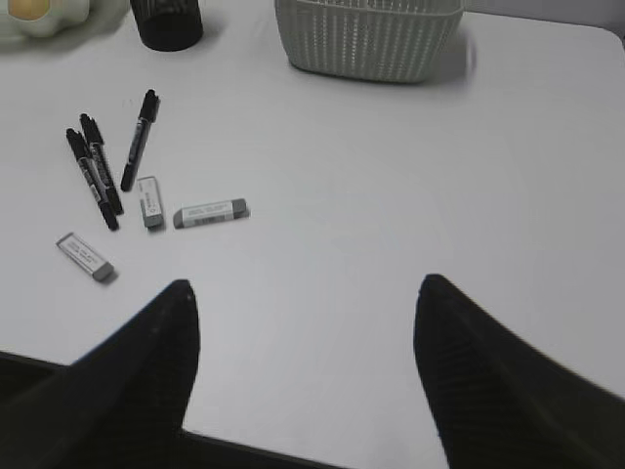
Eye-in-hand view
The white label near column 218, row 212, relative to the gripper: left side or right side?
The lateral correction needed for the white label near column 218, row 212 is to the left.

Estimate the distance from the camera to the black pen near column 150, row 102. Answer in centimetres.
Measured from the camera, the black pen near column 150, row 102 is 49.8 centimeters away.

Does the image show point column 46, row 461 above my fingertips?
No.

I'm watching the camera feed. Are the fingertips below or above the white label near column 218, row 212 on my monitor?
The fingertips appear below the white label near column 218, row 212 in the photo.

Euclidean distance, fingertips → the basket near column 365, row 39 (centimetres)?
From the end effector fingertips to the basket it is 43.2 centimeters.

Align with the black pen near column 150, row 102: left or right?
Relative to the gripper, the black pen near column 150, row 102 is on the left.

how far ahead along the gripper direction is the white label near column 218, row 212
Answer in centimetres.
Measured along the approach axis, the fingertips are short of the white label near column 218, row 212 by 27.5 centimeters.

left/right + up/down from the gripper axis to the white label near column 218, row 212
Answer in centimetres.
The in-plane displacement from the gripper axis to the white label near column 218, row 212 amounts to 7.3 centimeters left and 9.3 centimeters down.

